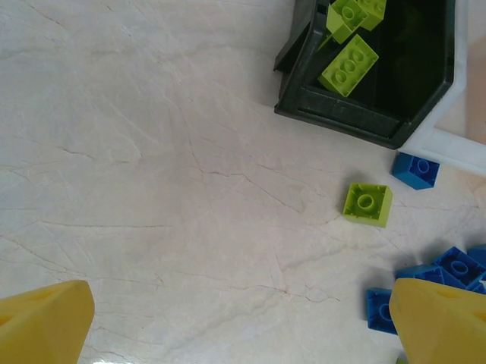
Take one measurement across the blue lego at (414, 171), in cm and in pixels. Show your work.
Actual size ~ 2.8 cm
Opposite edges: (410, 186), (419, 158)
Apparent size = sqrt((419 - 410)**2 + (186 - 158)**2) = 29 px
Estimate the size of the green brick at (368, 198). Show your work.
Actual size ~ 3.4 cm
Opposite edges: (364, 223), (371, 184)
Apparent size = sqrt((371 - 364)**2 + (223 - 184)**2) = 40 px
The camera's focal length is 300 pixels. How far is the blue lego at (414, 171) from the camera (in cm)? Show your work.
Distance = focal length * actual size / apparent size = 300 * 2.8 / 29 = 29.0 cm
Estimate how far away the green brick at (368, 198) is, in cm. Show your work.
Distance = focal length * actual size / apparent size = 300 * 3.4 / 40 = 25.5 cm
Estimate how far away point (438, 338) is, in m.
0.07
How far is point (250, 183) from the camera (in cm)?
25.1
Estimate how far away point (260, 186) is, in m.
0.25
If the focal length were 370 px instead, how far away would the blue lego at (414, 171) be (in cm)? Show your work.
Distance = focal length * actual size / apparent size = 370 * 2.8 / 29 = 35.7 cm
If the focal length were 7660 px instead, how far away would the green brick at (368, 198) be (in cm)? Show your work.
Distance = focal length * actual size / apparent size = 7660 * 3.4 / 40 = 651.1 cm
